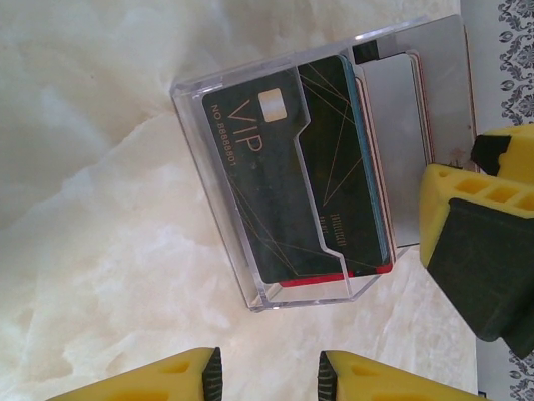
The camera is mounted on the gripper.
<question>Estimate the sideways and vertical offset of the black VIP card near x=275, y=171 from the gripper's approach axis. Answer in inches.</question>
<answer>0.1 in right / 0.9 in up</answer>
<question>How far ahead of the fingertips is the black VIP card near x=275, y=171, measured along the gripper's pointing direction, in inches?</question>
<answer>~3.0 in</answer>
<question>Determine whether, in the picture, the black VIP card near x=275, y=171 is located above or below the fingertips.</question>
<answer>above</answer>
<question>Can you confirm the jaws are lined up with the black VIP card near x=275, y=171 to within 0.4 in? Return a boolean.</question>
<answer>false</answer>
